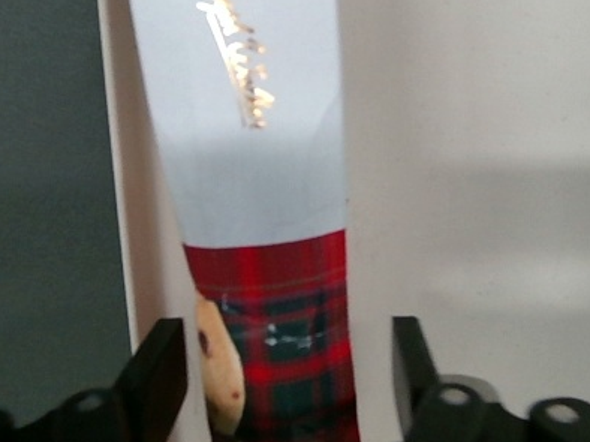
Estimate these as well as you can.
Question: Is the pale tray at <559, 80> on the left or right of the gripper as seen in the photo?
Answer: Right, as far as I can tell.

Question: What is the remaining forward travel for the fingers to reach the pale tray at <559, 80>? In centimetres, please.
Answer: About 3.5 centimetres along the axis.

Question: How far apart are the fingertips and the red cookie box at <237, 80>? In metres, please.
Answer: Distance is 0.088 metres.

